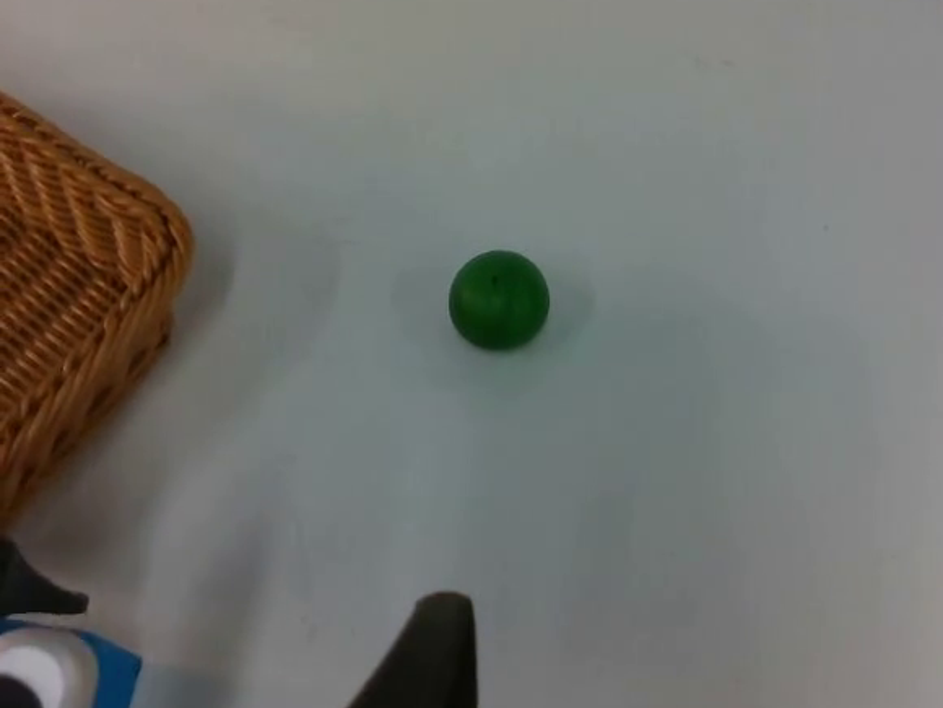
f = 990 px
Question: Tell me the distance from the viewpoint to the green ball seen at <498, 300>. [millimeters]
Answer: The depth is 422 millimeters.

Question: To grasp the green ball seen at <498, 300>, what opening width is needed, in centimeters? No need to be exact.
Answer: My estimate is 4 centimeters.

